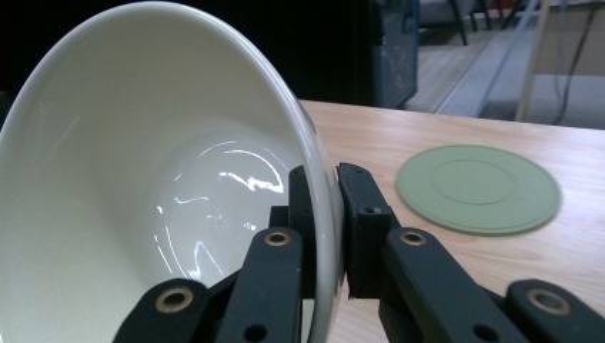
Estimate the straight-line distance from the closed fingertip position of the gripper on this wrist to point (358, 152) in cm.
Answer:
34.2

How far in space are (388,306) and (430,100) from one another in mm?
2098

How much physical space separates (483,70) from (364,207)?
2.617m

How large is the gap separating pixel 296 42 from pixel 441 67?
1.599 m

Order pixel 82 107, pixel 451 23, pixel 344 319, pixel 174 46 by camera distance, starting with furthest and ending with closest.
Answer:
pixel 451 23 > pixel 344 319 > pixel 82 107 > pixel 174 46

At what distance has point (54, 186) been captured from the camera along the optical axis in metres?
0.171

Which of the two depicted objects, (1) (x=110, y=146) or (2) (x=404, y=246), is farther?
(1) (x=110, y=146)

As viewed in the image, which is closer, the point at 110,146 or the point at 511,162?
the point at 110,146

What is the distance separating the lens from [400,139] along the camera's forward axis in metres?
0.454

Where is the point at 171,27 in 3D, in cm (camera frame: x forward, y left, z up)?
(11.9, 5.0, 5.5)

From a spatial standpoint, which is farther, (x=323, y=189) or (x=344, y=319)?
(x=344, y=319)

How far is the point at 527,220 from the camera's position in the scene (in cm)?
28.6

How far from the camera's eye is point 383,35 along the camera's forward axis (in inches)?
55.48

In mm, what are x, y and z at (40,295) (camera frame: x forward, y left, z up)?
(162, 138, -65)

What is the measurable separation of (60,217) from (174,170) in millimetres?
66

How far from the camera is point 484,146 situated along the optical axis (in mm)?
392

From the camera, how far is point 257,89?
0.464ft

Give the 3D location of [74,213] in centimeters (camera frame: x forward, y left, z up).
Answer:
(17.7, 13.1, -2.4)

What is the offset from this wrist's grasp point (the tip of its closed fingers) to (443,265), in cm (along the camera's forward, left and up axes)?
(-4.9, -2.0, -1.3)

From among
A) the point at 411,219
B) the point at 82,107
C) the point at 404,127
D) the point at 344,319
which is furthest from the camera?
the point at 404,127

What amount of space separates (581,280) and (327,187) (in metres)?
0.272

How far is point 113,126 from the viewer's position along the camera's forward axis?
17.6cm

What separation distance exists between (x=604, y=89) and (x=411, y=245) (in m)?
2.185

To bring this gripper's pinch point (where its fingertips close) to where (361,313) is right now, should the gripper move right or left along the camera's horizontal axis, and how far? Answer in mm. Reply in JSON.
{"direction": "right", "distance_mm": 39}

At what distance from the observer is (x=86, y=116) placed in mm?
169

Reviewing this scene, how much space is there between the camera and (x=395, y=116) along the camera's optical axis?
51.7 cm

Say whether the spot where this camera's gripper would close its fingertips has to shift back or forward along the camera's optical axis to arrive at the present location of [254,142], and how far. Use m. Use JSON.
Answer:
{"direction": "forward", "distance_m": 0.060}
